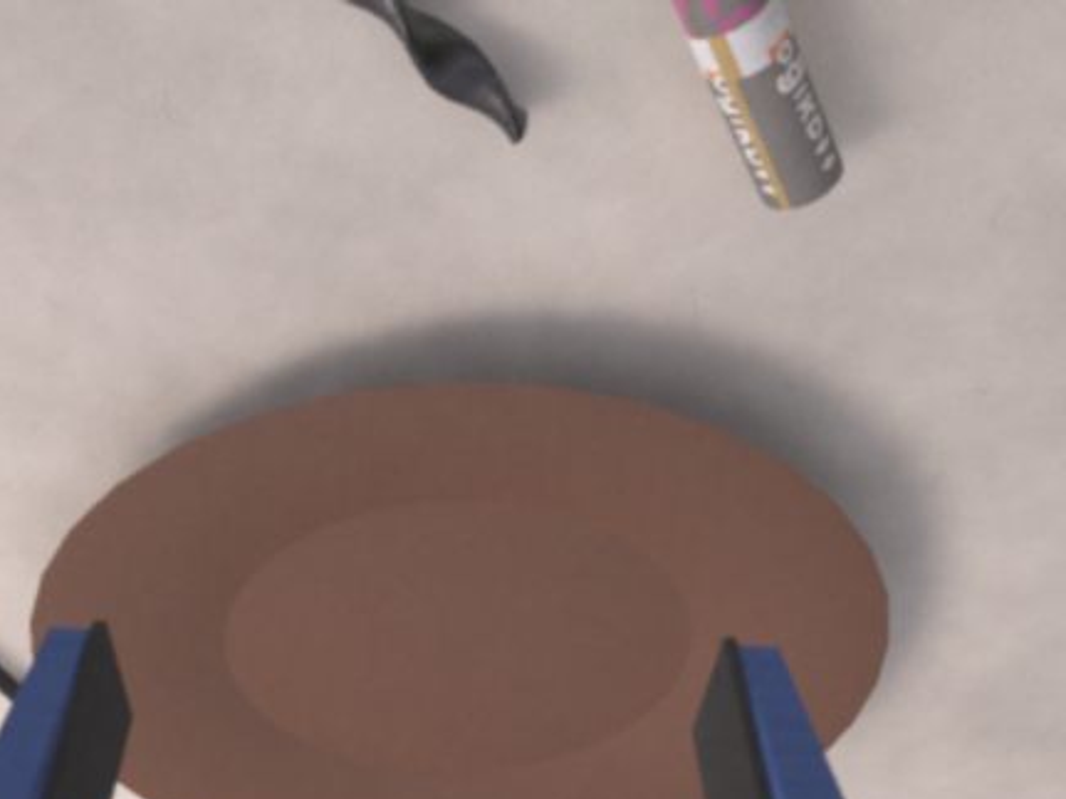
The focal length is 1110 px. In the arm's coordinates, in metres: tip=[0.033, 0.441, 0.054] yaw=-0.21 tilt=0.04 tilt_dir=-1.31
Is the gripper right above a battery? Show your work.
Battery: at (765, 97)
Where the gripper would land: (418, 127)
Error right in the image ≈ 0.054 m
Error up in the image ≈ 0.014 m
Image right, in the arm's axes = (cos(yaw), sin(yaw)) = (cos(-0.21), sin(-0.21)) = (0.978, -0.208)
Image up, in the arm's axes = (-sin(yaw), cos(yaw)) = (0.208, 0.978)
Move = error right × image right + error up × image up = 0.054 × (0.978, -0.208) + 0.014 × (0.208, 0.978) = (0.056, 0.002) m
New position = tip + move = (0.033, 0.441) + (0.056, 0.002) = (0.089, 0.443) m
Distance to move = √(0.056² + 0.002²) = 0.056 m
Lined up (within 0.02 m)? 0.056 ≥ 0.02, so no
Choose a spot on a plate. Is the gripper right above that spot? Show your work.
Plate: at (456, 622)
Where the gripper would land: (418, 127)
Error right in the image ≈ 0.013 m
Error up in the image ≈ -0.137 m
Image right, in the arm's axes = (cos(yaw), sin(yaw)) = (cos(-0.21), sin(-0.21)) = (0.978, -0.208)
Image up, in the arm's axes = (-sin(yaw), cos(yaw)) = (0.208, 0.978)
Move = error right × image right + error up × image up = 0.013 × (0.978, -0.208) + (-0.137) × (0.208, 0.978) = (-0.016, -0.137) m
New position = tip + move = (0.033, 0.441) + (-0.016, -0.137) = (0.017, 0.304) m
Distance to move = √((-0.016)² + (-0.137)²) = 0.138 m
Lined up (within 0.02 m)? 0.138 ≥ 0.02, so no
